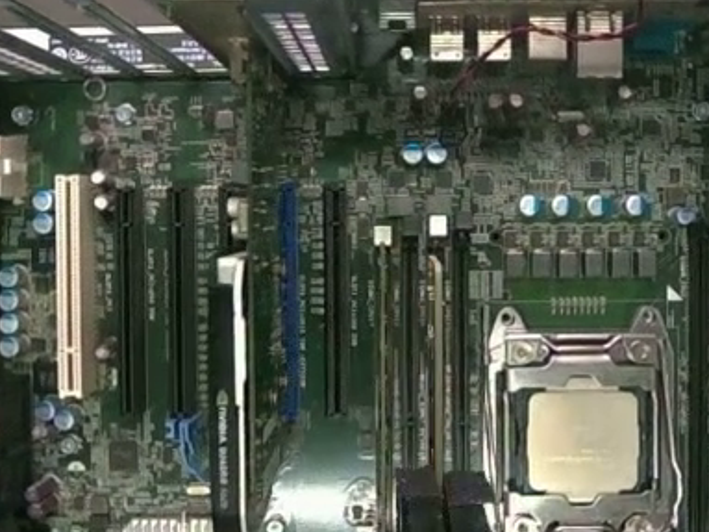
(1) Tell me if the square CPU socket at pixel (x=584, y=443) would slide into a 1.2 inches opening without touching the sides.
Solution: No
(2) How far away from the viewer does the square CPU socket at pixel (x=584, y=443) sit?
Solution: 28.5 centimeters
